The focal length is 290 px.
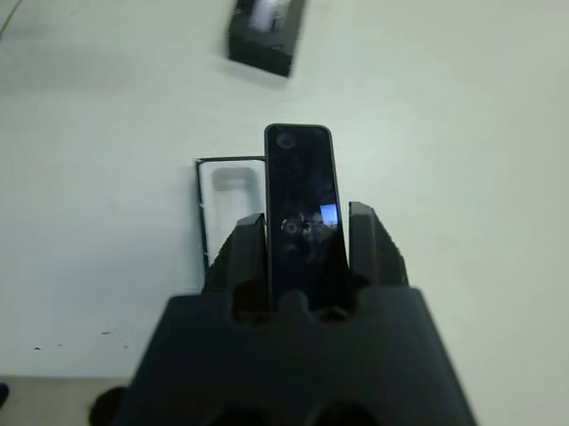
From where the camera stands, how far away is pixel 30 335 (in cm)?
17.5

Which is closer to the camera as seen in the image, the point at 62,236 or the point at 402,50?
the point at 62,236

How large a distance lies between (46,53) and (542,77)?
18.84 inches

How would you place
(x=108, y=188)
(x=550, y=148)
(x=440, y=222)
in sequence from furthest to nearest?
(x=550, y=148), (x=440, y=222), (x=108, y=188)

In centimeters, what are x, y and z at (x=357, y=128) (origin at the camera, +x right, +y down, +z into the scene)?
(6.4, -7.4, 25.3)

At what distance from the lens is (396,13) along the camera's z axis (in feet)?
0.997

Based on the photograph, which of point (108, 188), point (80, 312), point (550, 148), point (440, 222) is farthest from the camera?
point (550, 148)

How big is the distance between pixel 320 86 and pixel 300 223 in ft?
0.664

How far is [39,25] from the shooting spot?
23.9 cm

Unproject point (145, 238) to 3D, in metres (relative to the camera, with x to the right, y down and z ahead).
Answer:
(-0.093, 0.017, 0.200)

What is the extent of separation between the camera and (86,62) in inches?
9.22

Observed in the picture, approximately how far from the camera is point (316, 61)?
268mm

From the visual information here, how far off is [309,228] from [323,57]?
0.757 feet

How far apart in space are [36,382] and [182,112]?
0.199 m

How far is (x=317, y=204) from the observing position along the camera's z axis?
100 millimetres

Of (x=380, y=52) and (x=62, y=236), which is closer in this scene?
(x=62, y=236)

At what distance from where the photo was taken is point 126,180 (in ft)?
0.691

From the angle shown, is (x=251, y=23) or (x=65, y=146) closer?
(x=65, y=146)

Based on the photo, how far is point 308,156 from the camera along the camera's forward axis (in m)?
0.108

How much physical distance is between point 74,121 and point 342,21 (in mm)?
249

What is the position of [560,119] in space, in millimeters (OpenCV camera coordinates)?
(297, -102, 296)

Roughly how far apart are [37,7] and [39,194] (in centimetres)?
16.6

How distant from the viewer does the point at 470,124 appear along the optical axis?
274mm
